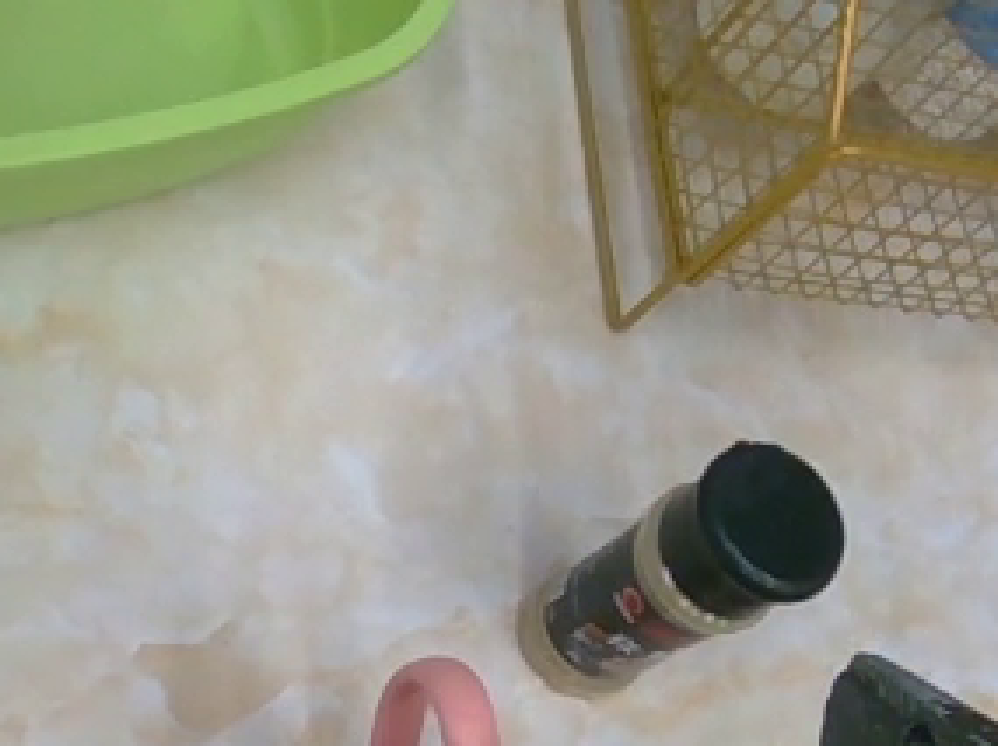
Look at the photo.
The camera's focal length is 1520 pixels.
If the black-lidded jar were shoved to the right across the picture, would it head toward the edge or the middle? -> the edge
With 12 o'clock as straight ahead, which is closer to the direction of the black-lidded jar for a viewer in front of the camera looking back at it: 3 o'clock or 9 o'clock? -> 9 o'clock
